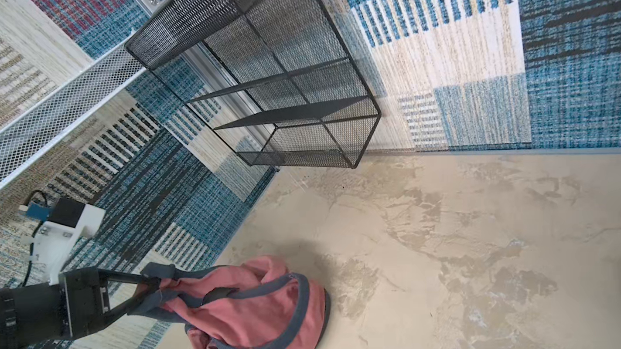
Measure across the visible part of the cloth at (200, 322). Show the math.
Physical size ≈ 23.1 cm
Edge pixels: (135, 310), (315, 345)
Size in the image = sqrt((315 - 135)^2 + (345 - 310)^2) = 183 px
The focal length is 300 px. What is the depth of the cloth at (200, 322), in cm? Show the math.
Distance from the camera = focal length * physical size / size in the image = 300 * 23.1 / 183 = 37.9 cm
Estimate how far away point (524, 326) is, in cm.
30.8
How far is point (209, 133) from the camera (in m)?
0.727
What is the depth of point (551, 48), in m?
0.352
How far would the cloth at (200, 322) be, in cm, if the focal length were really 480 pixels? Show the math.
Distance from the camera = focal length * physical size / size in the image = 480 * 23.1 / 183 = 60.6 cm
